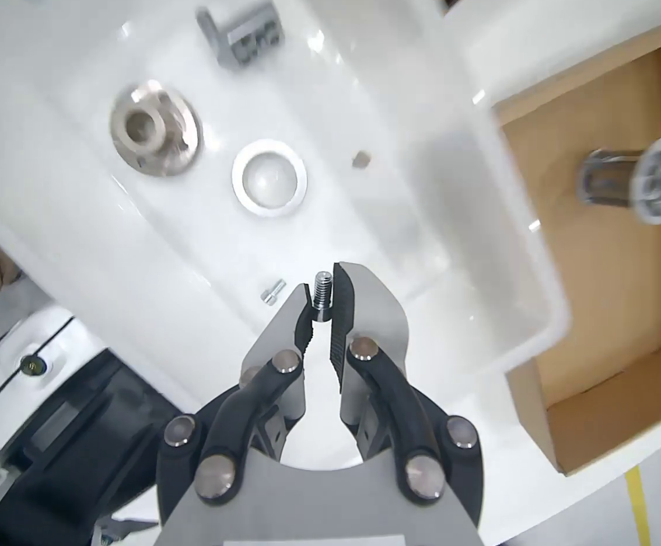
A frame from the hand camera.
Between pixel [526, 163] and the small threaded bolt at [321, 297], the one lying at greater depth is pixel [526, 163].
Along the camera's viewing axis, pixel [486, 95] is 0.198 m out.
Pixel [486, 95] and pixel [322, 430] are 0.272 m apart.
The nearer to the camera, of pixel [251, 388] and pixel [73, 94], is pixel [251, 388].
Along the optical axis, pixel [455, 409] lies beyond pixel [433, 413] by 0.225 m.
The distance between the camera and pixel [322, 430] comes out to 0.197 m.
